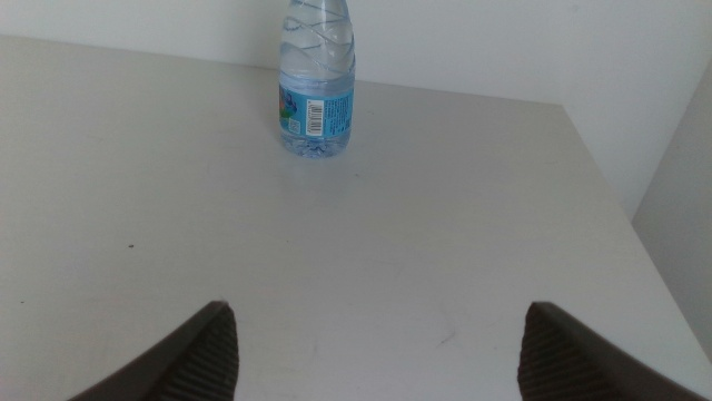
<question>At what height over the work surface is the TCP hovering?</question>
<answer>133 mm</answer>
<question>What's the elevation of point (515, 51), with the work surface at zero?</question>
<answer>61 mm</answer>
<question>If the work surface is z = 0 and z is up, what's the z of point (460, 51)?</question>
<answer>54 mm</answer>
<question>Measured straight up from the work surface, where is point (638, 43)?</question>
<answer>87 mm</answer>
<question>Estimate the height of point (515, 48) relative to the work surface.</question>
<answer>64 mm</answer>
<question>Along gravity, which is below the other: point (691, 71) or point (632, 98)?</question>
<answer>point (632, 98)</answer>
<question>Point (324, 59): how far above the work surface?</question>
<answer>93 mm</answer>
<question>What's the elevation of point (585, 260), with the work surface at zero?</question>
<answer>0 mm</answer>
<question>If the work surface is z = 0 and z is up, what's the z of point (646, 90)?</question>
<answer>36 mm</answer>
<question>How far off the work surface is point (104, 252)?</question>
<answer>0 mm</answer>
